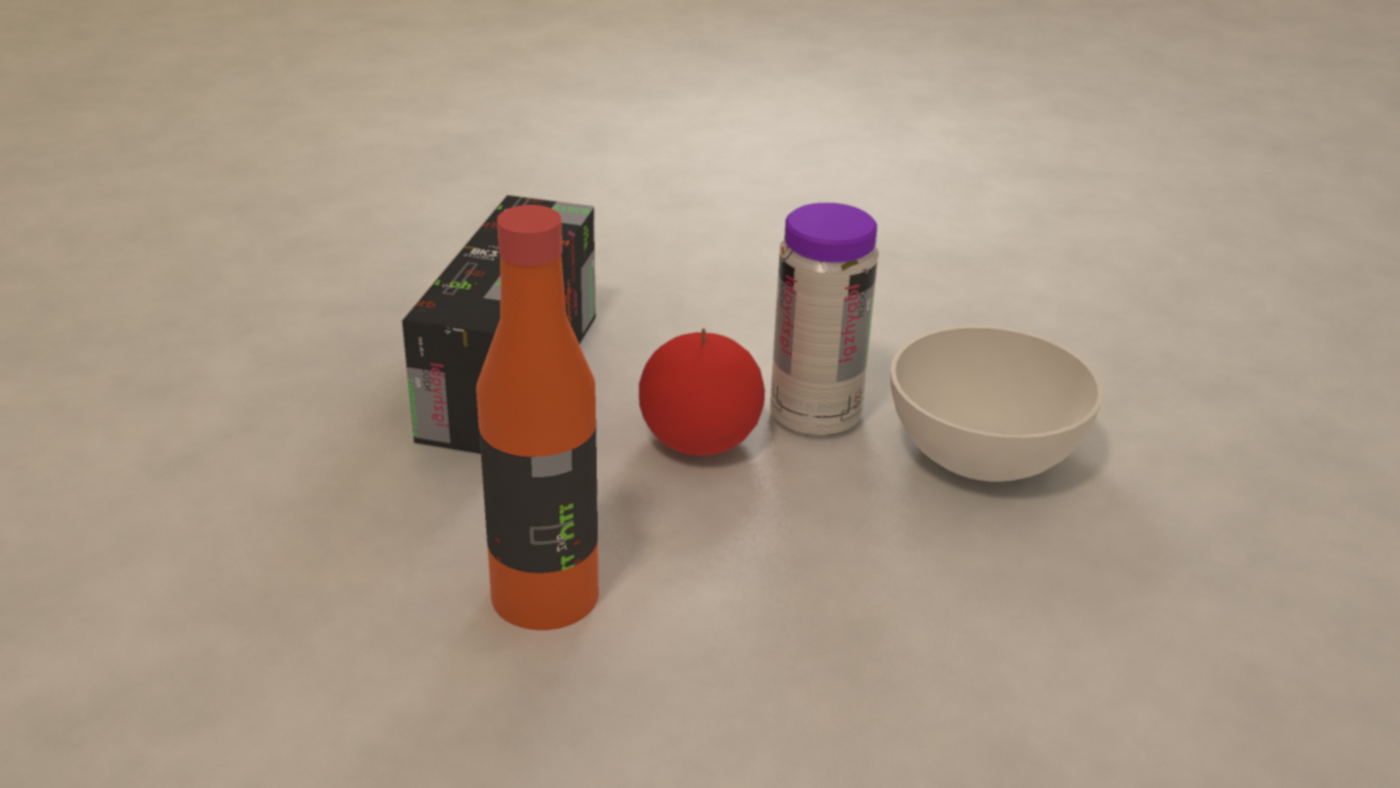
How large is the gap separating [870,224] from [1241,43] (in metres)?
0.932

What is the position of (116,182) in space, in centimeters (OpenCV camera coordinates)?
(-49.9, -18.1, 124.2)

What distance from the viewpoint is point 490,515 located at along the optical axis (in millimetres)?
758

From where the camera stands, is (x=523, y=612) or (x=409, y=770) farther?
(x=523, y=612)

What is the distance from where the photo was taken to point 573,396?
716 millimetres

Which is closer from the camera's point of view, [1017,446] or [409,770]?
[409,770]

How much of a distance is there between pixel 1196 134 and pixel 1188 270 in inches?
11.60

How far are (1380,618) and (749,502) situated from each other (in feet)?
1.189

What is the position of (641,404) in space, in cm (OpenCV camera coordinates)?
(-3.7, 0.7, 90.8)

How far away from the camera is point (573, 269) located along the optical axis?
0.992 m

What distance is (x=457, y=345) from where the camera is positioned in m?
0.879

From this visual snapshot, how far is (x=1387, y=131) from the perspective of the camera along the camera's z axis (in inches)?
55.63

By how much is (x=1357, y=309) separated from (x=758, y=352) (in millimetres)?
468

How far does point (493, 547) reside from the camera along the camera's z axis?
769 millimetres

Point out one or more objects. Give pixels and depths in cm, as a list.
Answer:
- bottle [538, 437]: 71.6 cm
- bowl [993, 400]: 96.4 cm

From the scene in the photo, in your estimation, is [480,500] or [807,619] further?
[480,500]

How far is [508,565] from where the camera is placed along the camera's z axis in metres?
0.765

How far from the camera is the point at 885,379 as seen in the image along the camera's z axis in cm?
100.8
